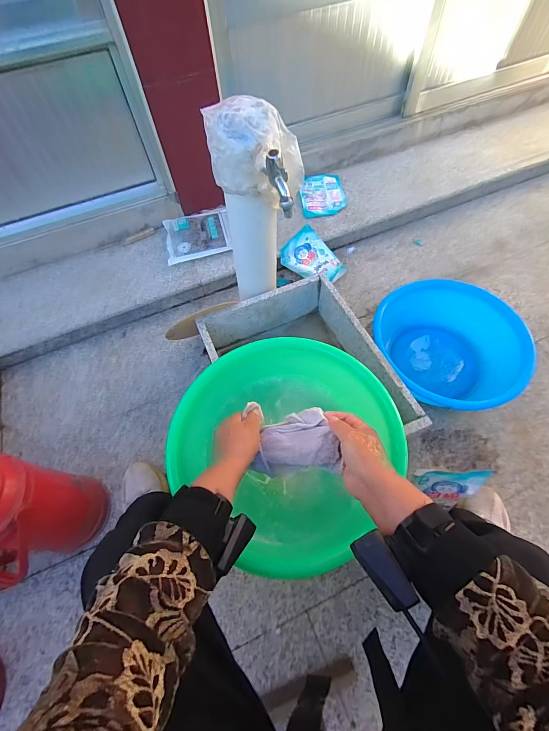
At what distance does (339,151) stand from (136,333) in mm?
969

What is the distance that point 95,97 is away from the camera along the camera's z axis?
2.811 ft

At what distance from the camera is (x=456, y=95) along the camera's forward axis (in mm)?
1225

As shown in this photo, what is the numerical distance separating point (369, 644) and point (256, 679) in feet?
1.19

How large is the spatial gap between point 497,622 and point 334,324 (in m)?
0.73

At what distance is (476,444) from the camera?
817mm

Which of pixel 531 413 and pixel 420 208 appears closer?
pixel 531 413

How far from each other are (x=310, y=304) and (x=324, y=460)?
1.868 feet

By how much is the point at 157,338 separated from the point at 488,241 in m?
1.19

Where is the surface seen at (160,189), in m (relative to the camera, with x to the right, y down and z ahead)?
(-0.365, -0.564, 1.053)

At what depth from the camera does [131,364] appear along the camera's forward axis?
971 mm

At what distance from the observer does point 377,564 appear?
1.070ft

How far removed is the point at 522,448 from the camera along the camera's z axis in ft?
2.66

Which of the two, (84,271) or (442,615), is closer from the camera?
(442,615)

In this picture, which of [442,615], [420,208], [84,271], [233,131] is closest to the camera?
[442,615]

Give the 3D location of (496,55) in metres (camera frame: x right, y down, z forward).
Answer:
(0.783, -1.096, 1.161)

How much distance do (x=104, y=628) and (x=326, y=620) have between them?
1.890ft

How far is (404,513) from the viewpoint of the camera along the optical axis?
1.114 feet

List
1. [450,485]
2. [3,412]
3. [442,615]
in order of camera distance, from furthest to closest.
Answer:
1. [3,412]
2. [450,485]
3. [442,615]

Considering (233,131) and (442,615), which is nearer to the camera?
(442,615)

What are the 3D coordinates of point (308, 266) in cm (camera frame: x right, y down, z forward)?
(11.0, -31.8, 106.0)

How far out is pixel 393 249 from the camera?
1152mm

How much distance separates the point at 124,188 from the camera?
105.6 cm
